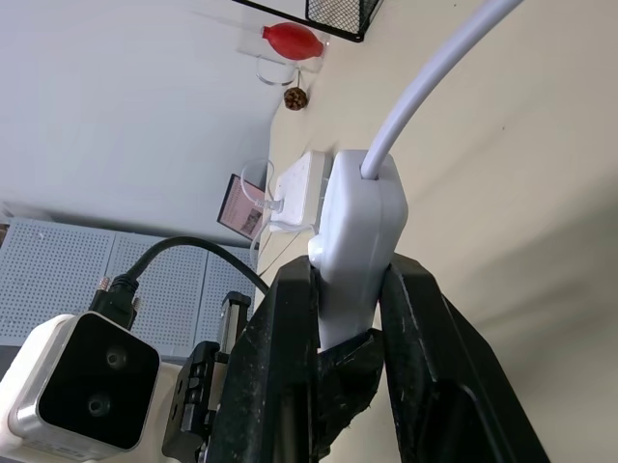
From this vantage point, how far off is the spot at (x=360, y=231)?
7.5 cm
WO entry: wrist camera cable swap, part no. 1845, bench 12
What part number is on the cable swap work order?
The part number on the work order is 1845.
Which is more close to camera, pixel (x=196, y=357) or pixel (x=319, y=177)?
pixel (x=196, y=357)
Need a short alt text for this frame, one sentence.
Black gripper fingers hold a white block with a white cable above a pale tabletop.
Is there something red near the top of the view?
Yes, a red rounded object.
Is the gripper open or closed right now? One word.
Closed
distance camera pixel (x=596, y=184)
14.1 cm
